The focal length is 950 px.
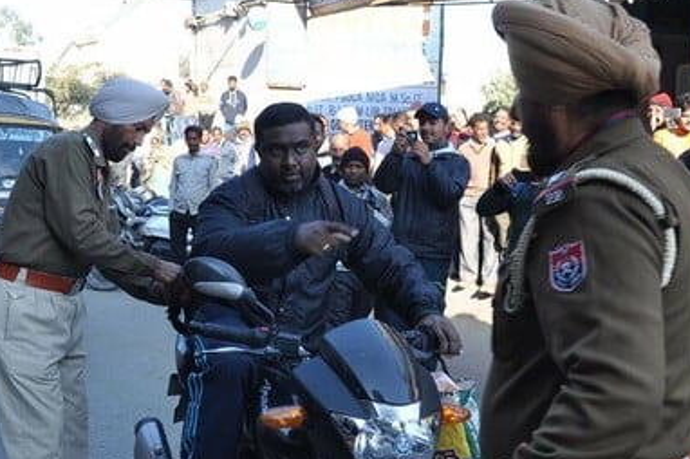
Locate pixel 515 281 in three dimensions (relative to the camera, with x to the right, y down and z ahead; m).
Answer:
(0.30, 0.09, 1.65)

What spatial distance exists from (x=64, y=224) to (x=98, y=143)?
38 cm

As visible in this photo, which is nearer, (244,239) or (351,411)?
(351,411)

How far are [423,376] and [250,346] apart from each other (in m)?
0.62

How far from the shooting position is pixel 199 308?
3.43 meters

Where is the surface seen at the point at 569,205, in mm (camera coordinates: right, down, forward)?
(365, -39, 1533)

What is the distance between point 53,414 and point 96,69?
39.5 metres

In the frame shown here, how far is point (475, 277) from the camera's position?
1066 centimetres

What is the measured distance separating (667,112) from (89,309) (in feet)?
19.5

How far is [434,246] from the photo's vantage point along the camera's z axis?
21.3 feet

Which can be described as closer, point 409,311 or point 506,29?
point 506,29

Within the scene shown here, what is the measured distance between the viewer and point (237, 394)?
3.07 m

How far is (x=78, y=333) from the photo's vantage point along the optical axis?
3.78 meters

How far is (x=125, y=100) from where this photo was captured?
11.9 ft

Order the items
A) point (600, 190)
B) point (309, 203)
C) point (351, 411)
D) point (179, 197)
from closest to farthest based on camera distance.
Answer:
1. point (600, 190)
2. point (351, 411)
3. point (309, 203)
4. point (179, 197)

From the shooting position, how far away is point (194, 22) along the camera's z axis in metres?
22.6

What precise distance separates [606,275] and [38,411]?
269cm

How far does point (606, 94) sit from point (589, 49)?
4.8 inches

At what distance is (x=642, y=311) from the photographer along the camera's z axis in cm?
145

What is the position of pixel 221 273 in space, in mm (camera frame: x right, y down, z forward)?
(-346, 124, 2645)

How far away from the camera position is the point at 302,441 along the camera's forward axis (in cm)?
264

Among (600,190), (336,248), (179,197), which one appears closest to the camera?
(600,190)

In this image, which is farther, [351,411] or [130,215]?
[130,215]
